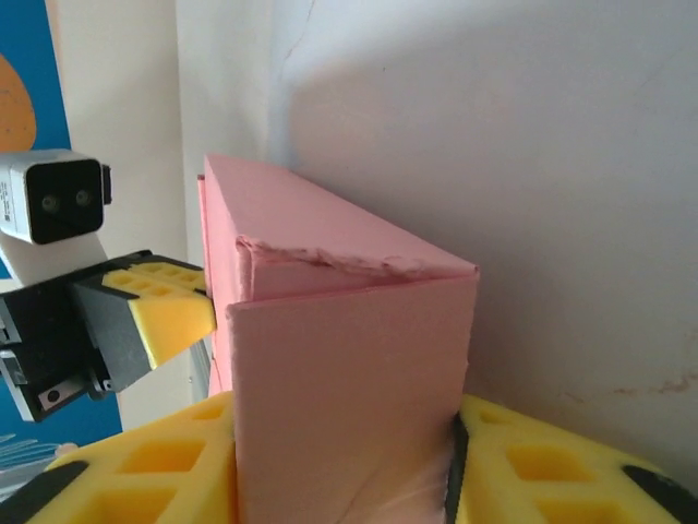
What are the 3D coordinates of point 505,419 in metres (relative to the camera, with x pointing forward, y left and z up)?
(0.077, -0.029, -0.029)

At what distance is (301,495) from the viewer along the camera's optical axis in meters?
0.072

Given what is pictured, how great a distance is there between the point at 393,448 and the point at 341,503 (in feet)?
0.044

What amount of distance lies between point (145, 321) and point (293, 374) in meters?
0.155

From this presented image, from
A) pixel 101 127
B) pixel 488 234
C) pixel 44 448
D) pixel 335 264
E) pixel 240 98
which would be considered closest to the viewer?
pixel 335 264

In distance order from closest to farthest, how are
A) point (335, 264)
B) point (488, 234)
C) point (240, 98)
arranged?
point (335, 264) < point (488, 234) < point (240, 98)

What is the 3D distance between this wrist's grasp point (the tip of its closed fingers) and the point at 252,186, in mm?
68

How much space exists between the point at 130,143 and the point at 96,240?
369 mm

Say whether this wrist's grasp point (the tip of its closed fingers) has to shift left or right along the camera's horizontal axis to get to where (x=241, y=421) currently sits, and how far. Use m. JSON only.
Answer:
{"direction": "left", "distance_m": 0.017}

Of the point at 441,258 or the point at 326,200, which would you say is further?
the point at 326,200

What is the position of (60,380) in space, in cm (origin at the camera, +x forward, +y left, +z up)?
(21.7, 14.7, -6.1)

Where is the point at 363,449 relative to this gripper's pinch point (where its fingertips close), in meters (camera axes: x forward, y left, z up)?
(-0.020, -0.002, 0.001)

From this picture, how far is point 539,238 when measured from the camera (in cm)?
8.3

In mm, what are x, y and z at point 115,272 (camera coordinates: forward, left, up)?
(230, 125, -6)

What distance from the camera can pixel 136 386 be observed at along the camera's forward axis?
737mm

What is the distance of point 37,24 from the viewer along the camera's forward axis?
1.524 feet

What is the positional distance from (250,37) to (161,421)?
8.79 inches

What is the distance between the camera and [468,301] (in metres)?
0.072

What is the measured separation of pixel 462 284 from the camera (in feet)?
0.233

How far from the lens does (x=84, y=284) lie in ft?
0.693

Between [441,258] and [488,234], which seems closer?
[441,258]

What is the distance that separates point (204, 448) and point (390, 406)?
0.103 ft

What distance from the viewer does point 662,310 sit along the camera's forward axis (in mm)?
65

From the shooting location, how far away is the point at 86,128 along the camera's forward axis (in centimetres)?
52.7

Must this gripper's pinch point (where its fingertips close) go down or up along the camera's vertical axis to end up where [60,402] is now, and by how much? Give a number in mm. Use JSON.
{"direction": "down", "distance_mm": 38}

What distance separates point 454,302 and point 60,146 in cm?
60.3

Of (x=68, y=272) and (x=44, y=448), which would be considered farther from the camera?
(x=44, y=448)
